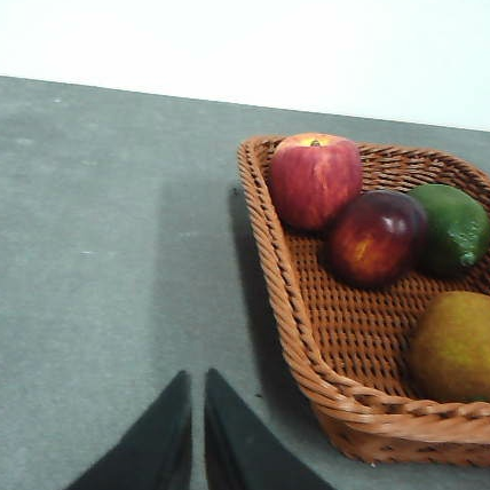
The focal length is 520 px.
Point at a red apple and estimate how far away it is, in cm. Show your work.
Pixel: (316, 178)
Edge pixels: (315, 133), (315, 231)
Size in the image = 231 - 133 = 98 px
Physical size ≈ 7.4 cm
Depth = focal length * physical size / size in the image = 520 * 7.4 / 98 = 39.3 cm
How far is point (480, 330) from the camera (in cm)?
24.9
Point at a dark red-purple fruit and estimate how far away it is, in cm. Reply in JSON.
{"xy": [373, 238], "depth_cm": 32.0}
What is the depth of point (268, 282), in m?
0.260
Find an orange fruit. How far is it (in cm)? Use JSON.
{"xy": [475, 348], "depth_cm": 24.3}
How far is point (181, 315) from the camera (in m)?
0.318
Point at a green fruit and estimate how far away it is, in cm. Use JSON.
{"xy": [449, 227], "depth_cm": 34.3}
